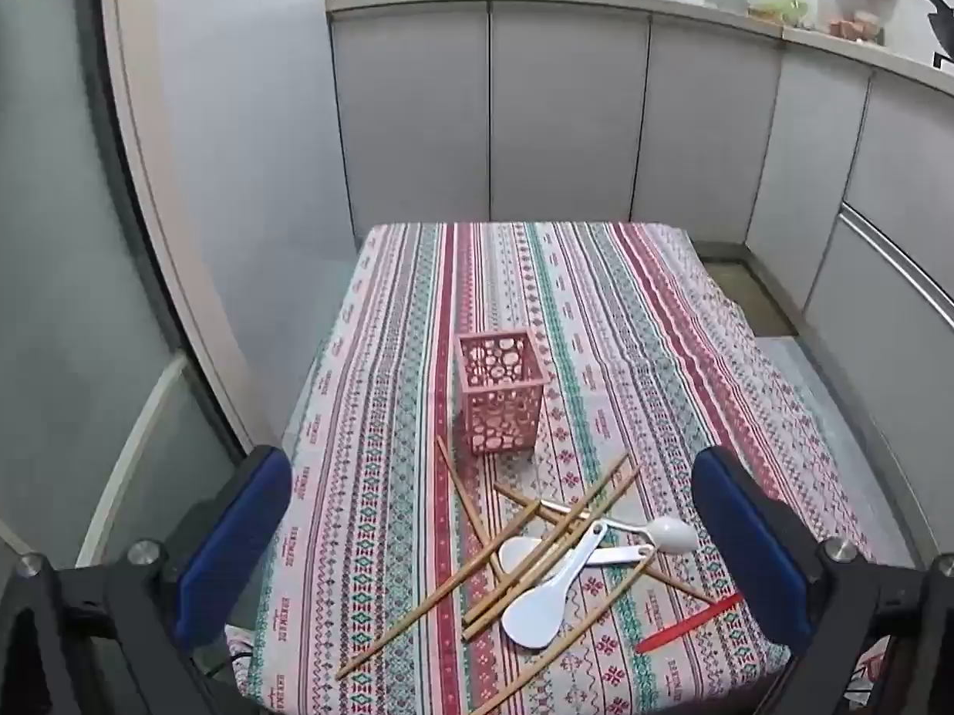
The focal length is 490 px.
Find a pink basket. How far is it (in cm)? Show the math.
Location: (499, 363)
Opposite edges: (497, 331), (506, 451)
Span in the image = sqrt((506 - 497)**2 + (451 - 331)**2) = 120 px
Real span ~ 11.5 cm
Distance from the camera = focal length * real span / span in the image = 490 * 11.5 / 120 = 47.0 cm
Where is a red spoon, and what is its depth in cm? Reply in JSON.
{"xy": [726, 604], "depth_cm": 32.7}
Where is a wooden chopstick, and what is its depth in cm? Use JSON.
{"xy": [516, 524], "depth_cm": 40.1}
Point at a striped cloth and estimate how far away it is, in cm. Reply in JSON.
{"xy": [657, 370], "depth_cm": 56.6}
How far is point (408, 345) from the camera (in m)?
0.605
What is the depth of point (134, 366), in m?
0.320
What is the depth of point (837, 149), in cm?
89.5
